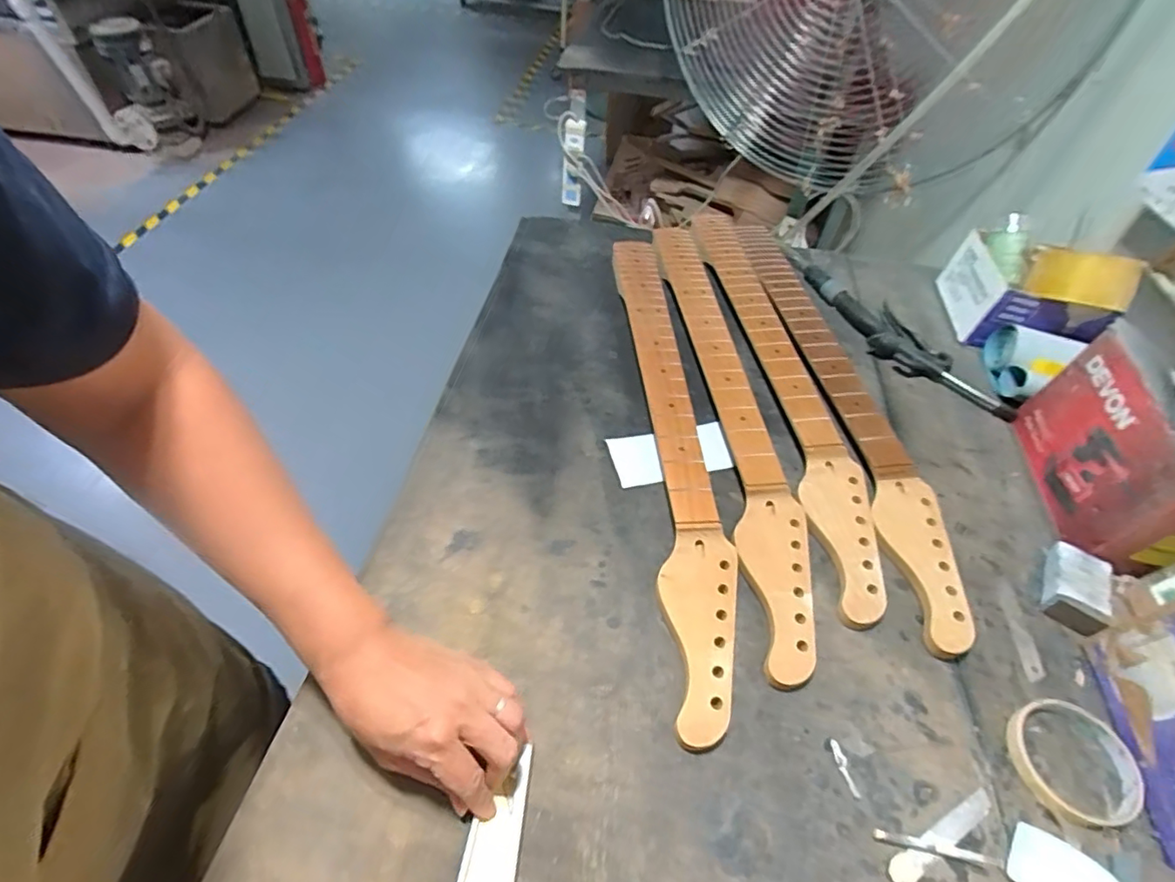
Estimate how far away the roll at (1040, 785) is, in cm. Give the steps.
Edge pixels: (1025, 704), (1126, 826)
True size parallel to the image plane: about 12.1 cm
Apparent size = sqrt((1126 - 1025)^2 + (826 - 704)^2) = 158 px
Focal length: about 560 px
Depth = focal length * true size / apparent size = 560 * 12.1 / 158 = 42.9 cm
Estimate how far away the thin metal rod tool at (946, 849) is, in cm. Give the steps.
Edge pixels: (873, 833), (1004, 864)
True size parallel to the image plane: about 9.4 cm
Apparent size = sqrt((1004 - 873)^2 + (864 - 833)^2) = 135 px
Depth = focal length * true size / apparent size = 560 * 9.4 / 135 = 39.0 cm
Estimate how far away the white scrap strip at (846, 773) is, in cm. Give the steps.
Edge pixels: (832, 738), (857, 799)
True size parallel to the image plane: about 5.0 cm
Apparent size = sqrt((857 - 832)^2 + (799 - 738)^2) = 66 px
Depth = focal length * true size / apparent size = 560 * 5.0 / 66 = 42.4 cm
